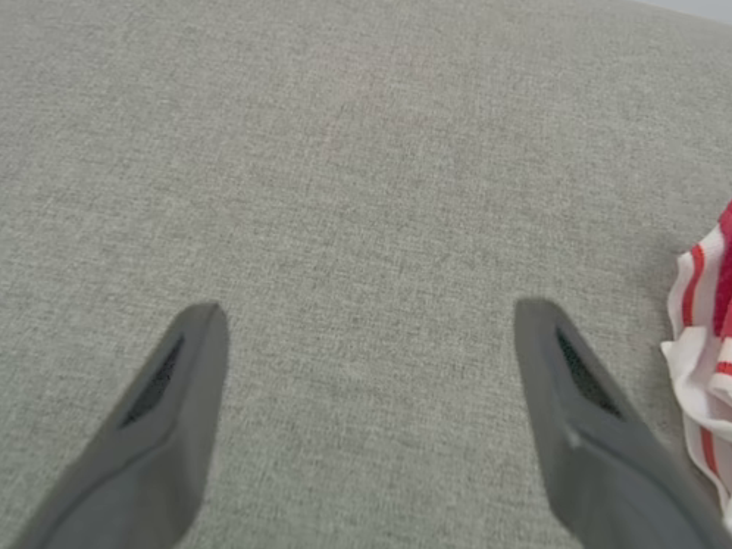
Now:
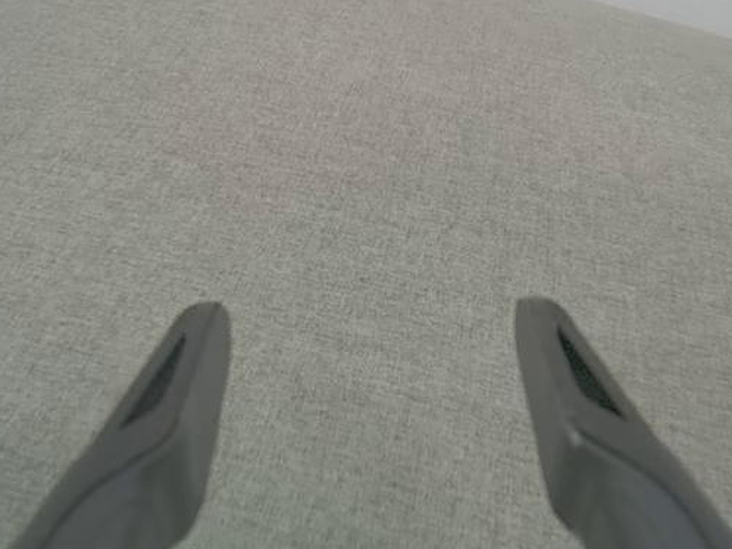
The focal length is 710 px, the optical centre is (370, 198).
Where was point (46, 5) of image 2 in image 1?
[34, 27]
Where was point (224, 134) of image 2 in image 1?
[216, 166]
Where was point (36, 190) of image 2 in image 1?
[30, 235]
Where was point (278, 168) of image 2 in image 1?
[270, 201]
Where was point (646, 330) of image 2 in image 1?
[636, 362]
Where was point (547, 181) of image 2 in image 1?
[540, 204]
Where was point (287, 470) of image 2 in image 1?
[284, 521]
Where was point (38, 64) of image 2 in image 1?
[29, 94]
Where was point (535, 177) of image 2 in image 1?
[528, 200]
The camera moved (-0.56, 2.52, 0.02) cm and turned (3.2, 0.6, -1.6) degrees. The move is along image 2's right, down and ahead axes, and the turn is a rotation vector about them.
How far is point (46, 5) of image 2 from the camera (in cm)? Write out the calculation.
In image 1: (34, 27)
Lens distortion: small
With the camera's turn undone = (34, 27) rotated by (-3.2, -0.6, 1.6) degrees = (33, 58)
Parallax in y = 58 - 5 = 53 px
Pixels from centre = 58 - 198 = -140 px
Depth = (focal length · move down - pixels from centre · move ahead) / parallax = (710 · 2.52 - (-140) · 0.02) / 53 = (1789.2 - (-2.8)) / 53 = 1792 / 53 = 33.8 cm
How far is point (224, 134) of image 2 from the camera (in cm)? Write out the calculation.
In image 1: (216, 166)
Lens distortion: small
With the camera's turn undone = (216, 166) rotated by (-3.2, -0.6, 1.6) degrees = (209, 201)
Parallax in y = 201 - 134 = 67 px
Pixels from centre = 201 - 198 = 3 px
Depth = (focal length · move down - pixels from centre · move ahead) / parallax = (710 · 2.52 - 3 · 0.02) / 67 = (1789.2 - 0.06) / 67 = 1789.14 / 67 = 26.7 cm
